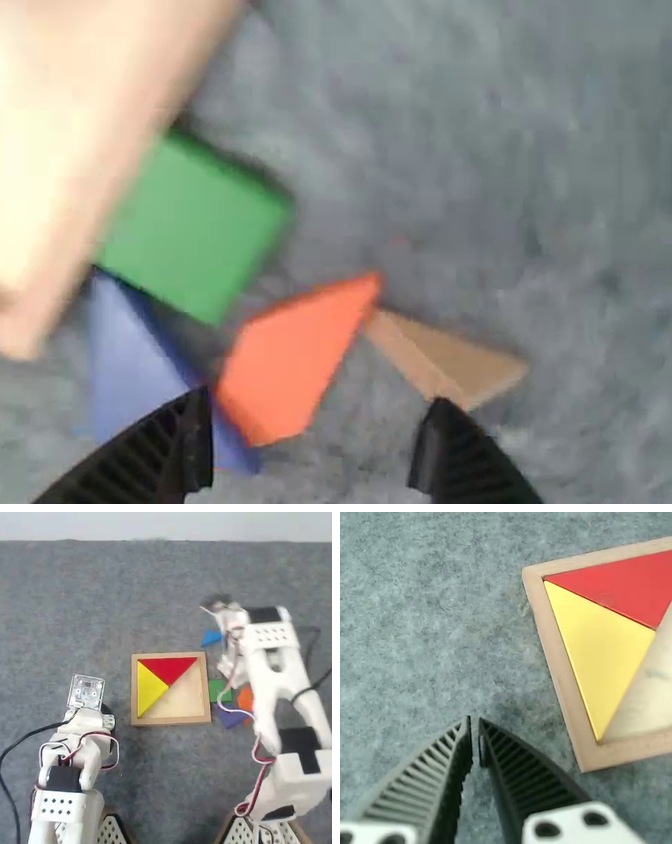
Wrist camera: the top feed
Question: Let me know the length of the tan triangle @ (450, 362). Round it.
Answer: About 4 cm

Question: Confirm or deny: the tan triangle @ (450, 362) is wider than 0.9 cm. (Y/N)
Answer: Y

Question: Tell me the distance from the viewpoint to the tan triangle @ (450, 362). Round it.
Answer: About 16 cm

